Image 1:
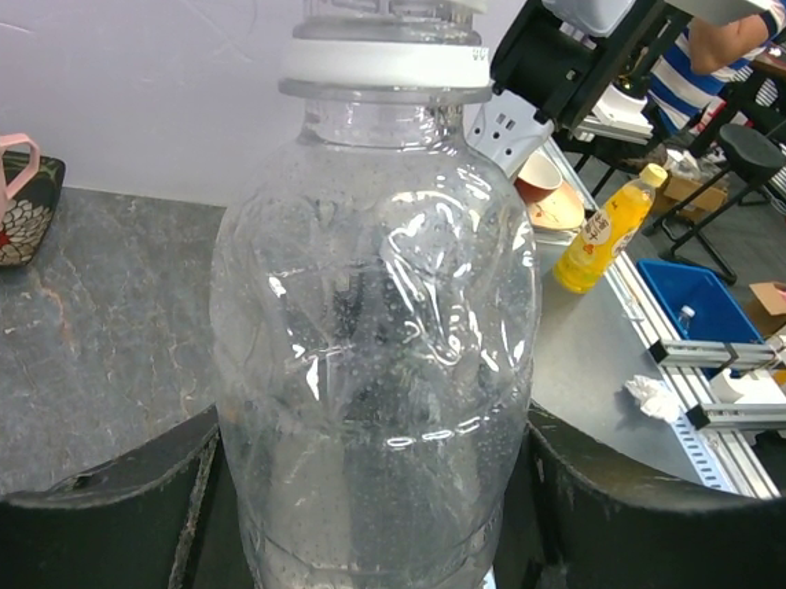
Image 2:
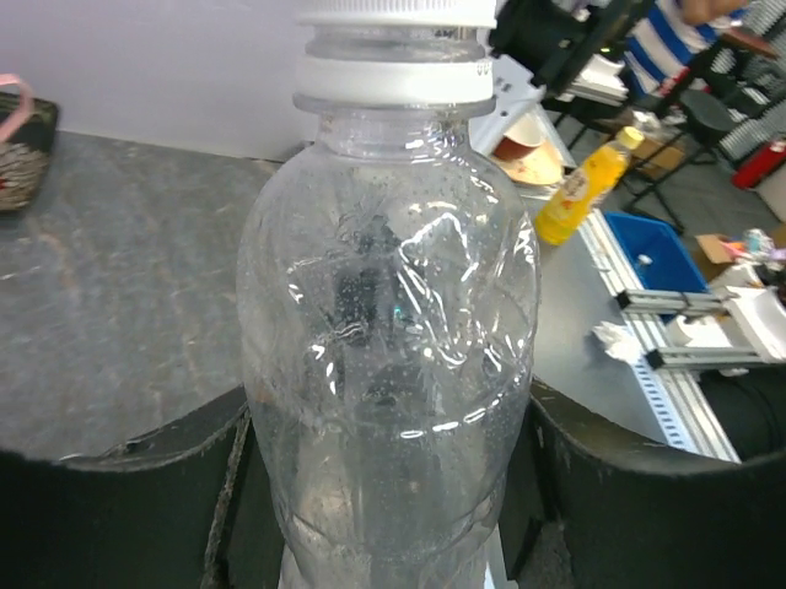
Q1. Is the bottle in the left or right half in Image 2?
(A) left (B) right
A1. B

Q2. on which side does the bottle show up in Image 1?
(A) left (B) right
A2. B

